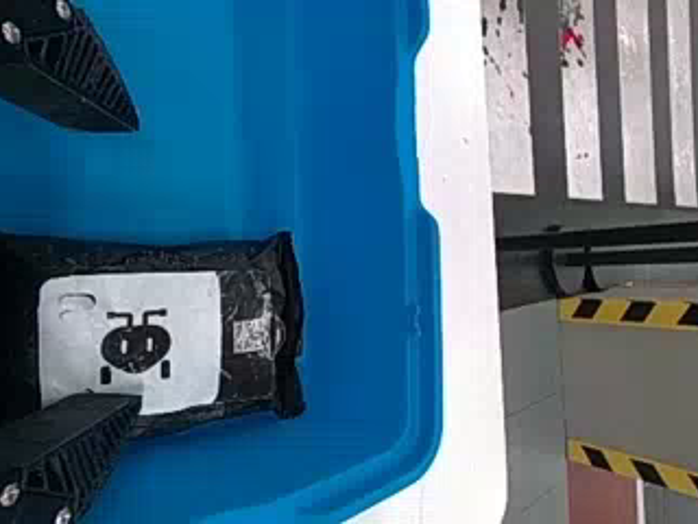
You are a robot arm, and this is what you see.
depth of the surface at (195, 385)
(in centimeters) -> 18.1
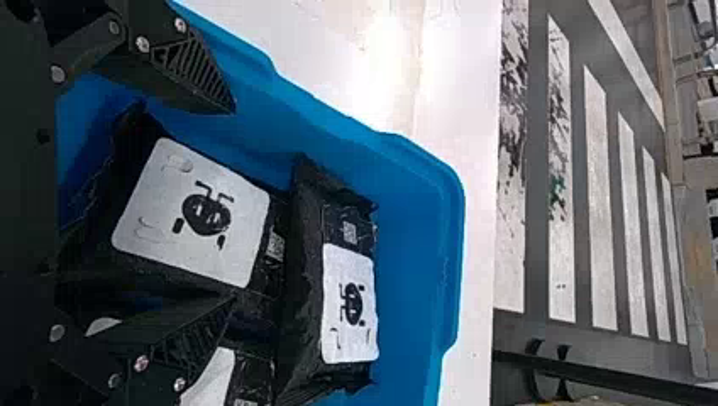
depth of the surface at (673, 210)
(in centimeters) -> 502.6
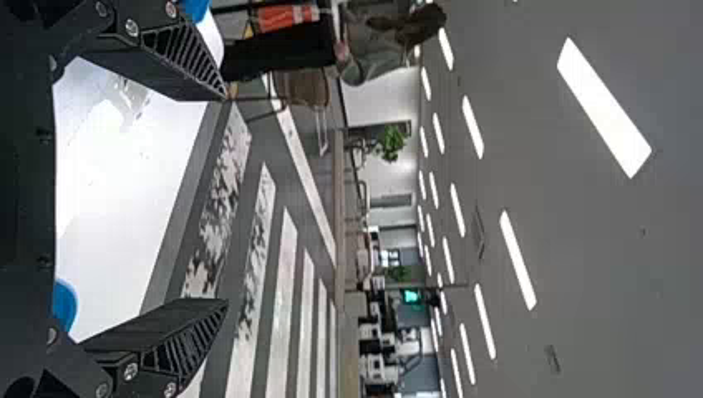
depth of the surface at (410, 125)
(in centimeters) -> 857.7
